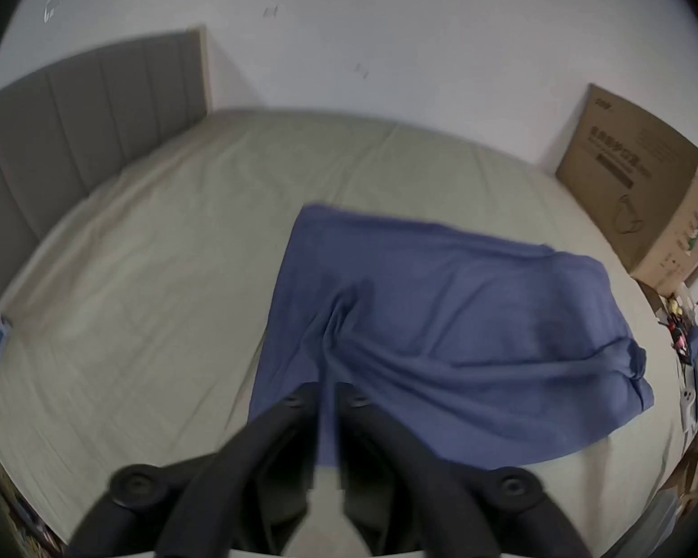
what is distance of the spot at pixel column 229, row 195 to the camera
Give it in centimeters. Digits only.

37.4

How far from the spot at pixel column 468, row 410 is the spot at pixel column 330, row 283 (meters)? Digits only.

0.199

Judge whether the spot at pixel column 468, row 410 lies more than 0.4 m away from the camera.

no

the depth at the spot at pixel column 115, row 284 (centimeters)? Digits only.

23.4

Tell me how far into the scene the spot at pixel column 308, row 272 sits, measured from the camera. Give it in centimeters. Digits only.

29.1

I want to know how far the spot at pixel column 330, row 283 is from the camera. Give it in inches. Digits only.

11.2

